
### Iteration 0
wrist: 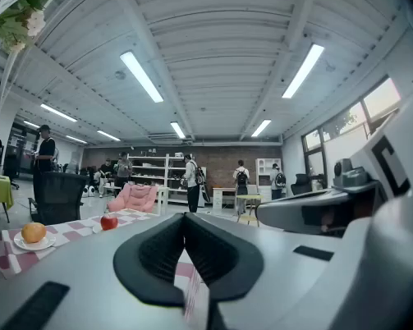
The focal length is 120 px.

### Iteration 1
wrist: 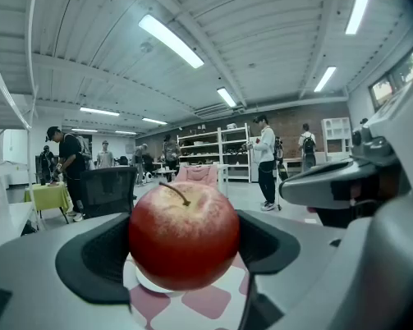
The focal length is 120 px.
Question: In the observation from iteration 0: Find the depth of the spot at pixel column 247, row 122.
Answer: Its depth is about 12.5 feet.

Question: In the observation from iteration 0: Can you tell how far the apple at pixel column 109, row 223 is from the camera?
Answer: Roughly 1.4 feet from the viewpoint.

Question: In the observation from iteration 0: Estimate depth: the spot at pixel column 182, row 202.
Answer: Its depth is about 15.3 feet.

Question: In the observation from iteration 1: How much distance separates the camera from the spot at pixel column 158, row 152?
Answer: Somewhere near 17.7 feet.

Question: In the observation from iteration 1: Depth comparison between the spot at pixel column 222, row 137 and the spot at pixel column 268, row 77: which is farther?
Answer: I'd go with the spot at pixel column 222, row 137.

